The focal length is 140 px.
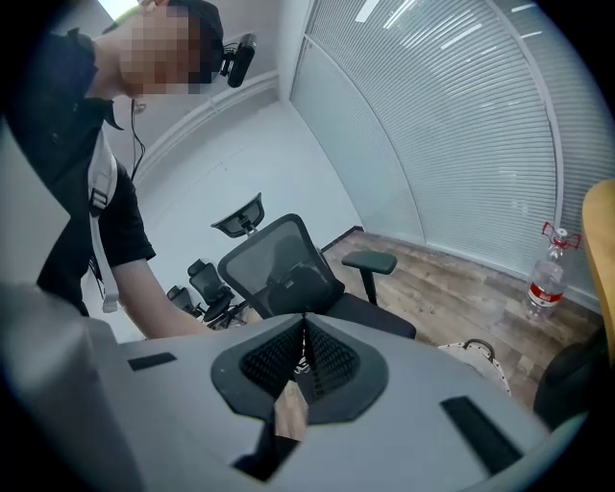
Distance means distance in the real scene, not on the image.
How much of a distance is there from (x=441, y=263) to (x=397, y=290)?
484 millimetres

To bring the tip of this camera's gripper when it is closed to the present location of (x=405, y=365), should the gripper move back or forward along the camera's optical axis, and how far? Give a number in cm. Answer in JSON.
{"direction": "back", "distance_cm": 6.4}

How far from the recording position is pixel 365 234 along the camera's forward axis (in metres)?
2.260

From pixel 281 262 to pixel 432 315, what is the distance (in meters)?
1.068

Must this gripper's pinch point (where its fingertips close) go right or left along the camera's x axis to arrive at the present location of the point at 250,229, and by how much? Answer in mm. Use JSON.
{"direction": "left", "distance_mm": 342}

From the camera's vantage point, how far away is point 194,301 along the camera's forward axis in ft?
6.811

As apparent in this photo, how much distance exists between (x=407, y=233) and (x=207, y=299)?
2.883 m

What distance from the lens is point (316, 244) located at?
240.8 cm

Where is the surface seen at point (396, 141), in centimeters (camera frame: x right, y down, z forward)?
(70.6, -82.6, 92.9)

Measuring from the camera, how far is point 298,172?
2064mm

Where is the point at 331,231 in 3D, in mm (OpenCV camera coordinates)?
(362, -206, 2391)

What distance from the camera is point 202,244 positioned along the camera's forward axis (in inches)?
78.52

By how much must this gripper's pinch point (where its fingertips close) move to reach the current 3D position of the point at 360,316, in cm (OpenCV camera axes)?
(24.9, 29.1, 51.1)

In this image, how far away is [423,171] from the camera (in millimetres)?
890

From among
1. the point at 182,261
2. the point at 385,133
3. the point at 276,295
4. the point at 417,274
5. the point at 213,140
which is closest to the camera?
the point at 276,295

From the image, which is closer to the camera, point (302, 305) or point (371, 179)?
point (302, 305)

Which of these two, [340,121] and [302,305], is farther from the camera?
[340,121]

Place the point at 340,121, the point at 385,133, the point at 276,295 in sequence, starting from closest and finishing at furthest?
the point at 276,295 → the point at 385,133 → the point at 340,121

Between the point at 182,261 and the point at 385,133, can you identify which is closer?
the point at 385,133

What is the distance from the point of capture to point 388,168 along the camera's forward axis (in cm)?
119.2

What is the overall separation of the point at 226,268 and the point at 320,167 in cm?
201.7

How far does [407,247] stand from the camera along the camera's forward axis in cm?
145.7

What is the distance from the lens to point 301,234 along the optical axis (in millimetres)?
808

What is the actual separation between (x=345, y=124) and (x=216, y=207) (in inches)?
80.47

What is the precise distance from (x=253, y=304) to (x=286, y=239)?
38.4 cm

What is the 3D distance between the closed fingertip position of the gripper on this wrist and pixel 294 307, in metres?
0.698

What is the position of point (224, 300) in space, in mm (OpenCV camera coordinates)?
(-1225, 821, 1840)
